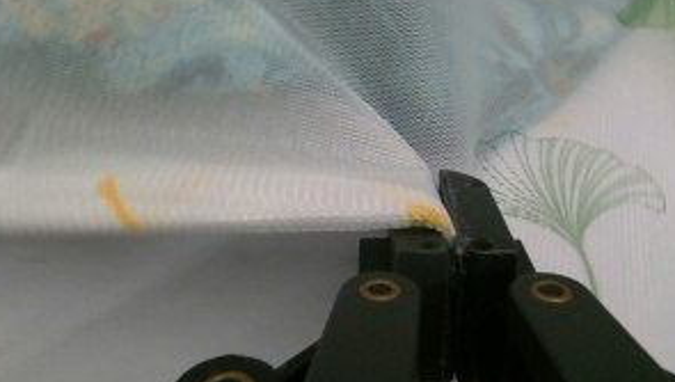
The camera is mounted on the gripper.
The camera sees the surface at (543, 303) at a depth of 7 centimetres.
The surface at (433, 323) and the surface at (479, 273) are 1 centimetre apart.
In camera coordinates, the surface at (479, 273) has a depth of 8 centimetres.
